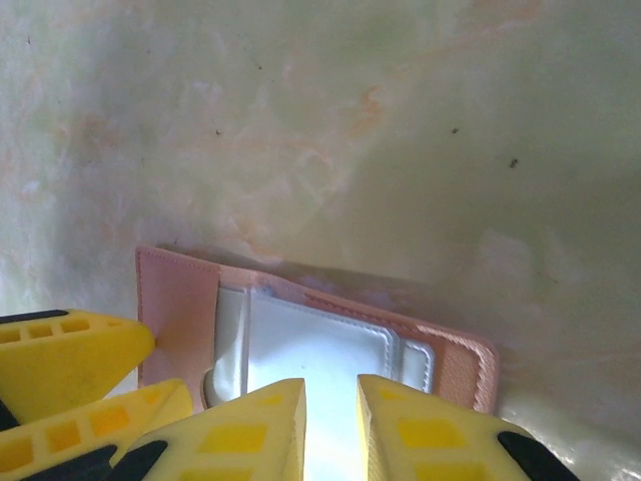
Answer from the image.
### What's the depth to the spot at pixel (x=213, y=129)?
6.0 in, roughly.

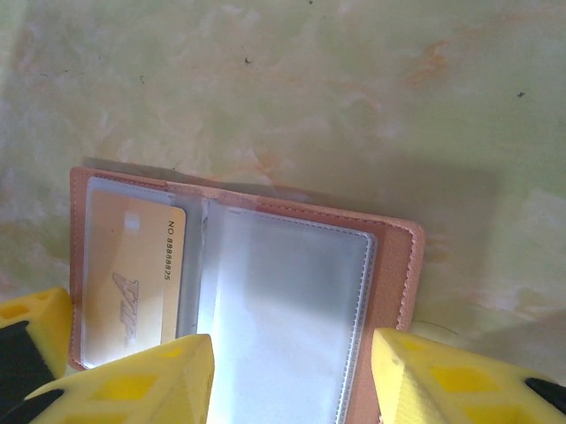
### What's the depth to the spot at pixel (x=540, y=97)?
3.8 in, roughly.

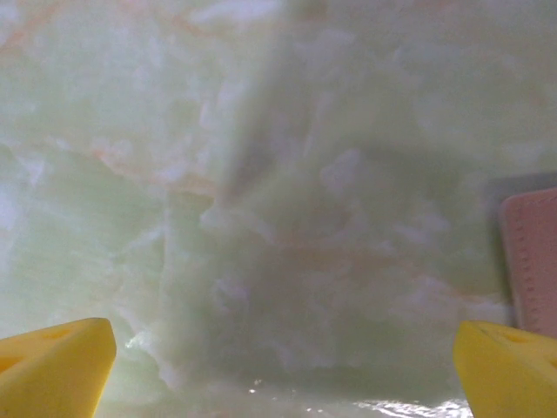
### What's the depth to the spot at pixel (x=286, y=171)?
4.3 in, roughly.

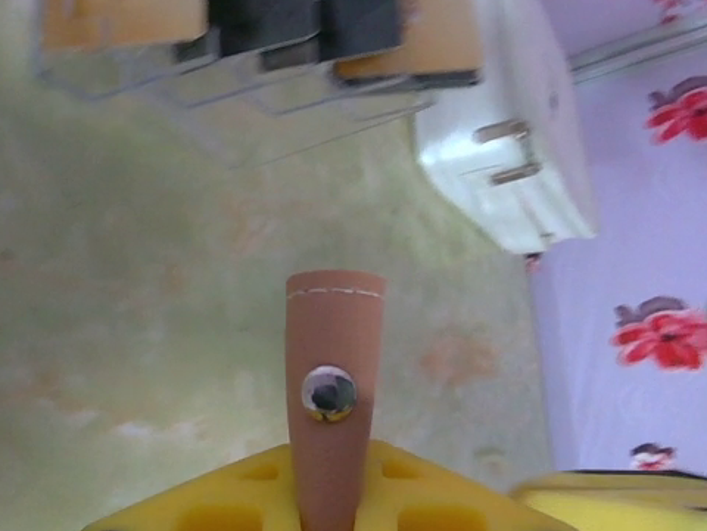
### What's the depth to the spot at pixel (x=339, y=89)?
8.3 in, roughly.

